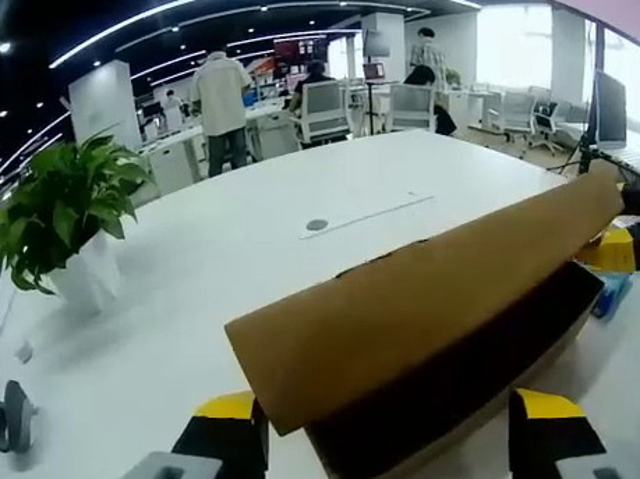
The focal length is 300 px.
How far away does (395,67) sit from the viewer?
5274 mm

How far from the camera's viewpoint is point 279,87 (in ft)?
17.21

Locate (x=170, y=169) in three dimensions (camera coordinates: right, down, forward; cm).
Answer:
(-159.6, -74.9, 275.7)

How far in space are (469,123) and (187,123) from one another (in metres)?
4.84

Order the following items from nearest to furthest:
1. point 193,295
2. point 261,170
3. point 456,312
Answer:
point 456,312 < point 193,295 < point 261,170

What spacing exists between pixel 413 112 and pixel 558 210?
3064 mm

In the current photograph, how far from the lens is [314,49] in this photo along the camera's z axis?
2898 mm

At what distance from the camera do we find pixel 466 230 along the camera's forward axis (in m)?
0.11

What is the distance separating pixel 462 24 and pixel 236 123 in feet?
15.53

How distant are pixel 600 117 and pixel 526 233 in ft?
2.68

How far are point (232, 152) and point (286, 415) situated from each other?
283.4 centimetres

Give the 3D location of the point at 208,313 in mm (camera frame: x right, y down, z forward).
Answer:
(-162, 100, 387)

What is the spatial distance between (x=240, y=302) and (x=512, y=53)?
5.35 m

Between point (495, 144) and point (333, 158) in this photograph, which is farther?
point (495, 144)

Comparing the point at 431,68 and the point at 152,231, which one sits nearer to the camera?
the point at 152,231

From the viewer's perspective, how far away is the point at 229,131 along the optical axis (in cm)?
250.5

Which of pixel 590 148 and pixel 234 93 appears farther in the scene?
pixel 234 93

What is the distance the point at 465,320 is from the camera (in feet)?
0.32

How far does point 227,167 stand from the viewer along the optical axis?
110.47 inches

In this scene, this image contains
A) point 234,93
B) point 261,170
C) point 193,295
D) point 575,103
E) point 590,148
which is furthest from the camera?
point 575,103

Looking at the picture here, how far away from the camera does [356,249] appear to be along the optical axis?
45.3 centimetres

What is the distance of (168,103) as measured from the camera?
474.5cm

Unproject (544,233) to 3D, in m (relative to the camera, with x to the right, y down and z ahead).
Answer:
(0.112, -0.006, 0.117)
